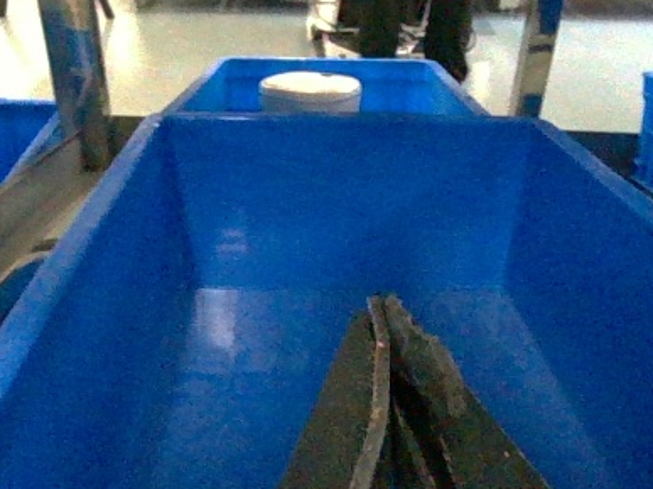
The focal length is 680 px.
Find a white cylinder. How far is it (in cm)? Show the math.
Pixel: (301, 91)
Opposite edges: (260, 91), (361, 91)
Size in pixels = 361 − 260 = 101 px
Actual size ≈ 14.2 cm
Depth = focal length × actual size / size in pixels = 680 × 14.2 / 101 = 95.6 cm
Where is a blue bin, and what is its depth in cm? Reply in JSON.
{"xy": [399, 85], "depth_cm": 105.2}
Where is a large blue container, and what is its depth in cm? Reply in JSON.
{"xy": [186, 327], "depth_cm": 58.9}
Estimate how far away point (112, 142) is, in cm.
105.7
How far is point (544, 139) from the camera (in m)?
0.58
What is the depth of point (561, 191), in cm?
54.1
